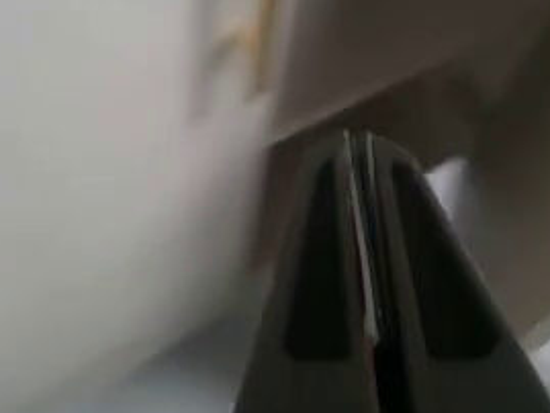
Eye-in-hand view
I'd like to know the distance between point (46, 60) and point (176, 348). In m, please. approx 0.633 metres
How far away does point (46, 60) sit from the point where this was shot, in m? It's roughly 0.259 metres from the lens.
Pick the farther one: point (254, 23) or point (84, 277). Farther: point (84, 277)
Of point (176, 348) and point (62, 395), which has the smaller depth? Point (62, 395), I think.
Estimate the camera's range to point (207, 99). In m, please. Estimated at 0.355 metres.
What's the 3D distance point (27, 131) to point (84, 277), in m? Estimated: 0.179 metres.
